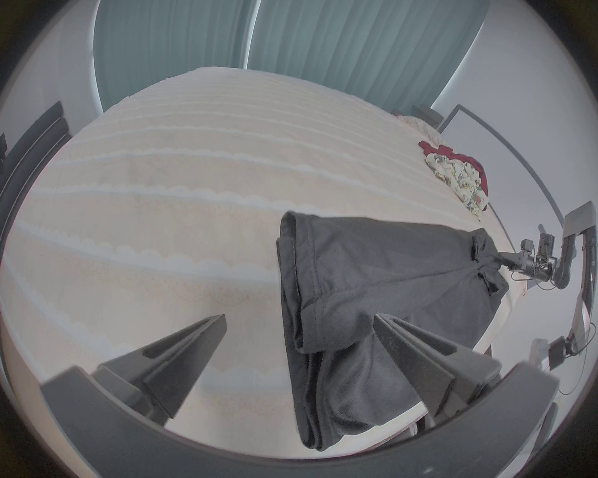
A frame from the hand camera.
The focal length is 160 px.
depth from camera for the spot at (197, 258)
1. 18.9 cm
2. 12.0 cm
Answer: 2
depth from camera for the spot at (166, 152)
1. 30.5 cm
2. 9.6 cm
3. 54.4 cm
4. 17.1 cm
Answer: 4
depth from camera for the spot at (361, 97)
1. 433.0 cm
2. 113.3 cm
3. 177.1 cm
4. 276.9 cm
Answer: 2
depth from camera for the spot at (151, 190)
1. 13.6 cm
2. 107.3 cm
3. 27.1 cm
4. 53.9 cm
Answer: 1
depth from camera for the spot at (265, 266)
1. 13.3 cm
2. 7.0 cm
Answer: 1
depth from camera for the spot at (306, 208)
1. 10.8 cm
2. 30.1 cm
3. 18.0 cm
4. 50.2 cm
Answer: 3
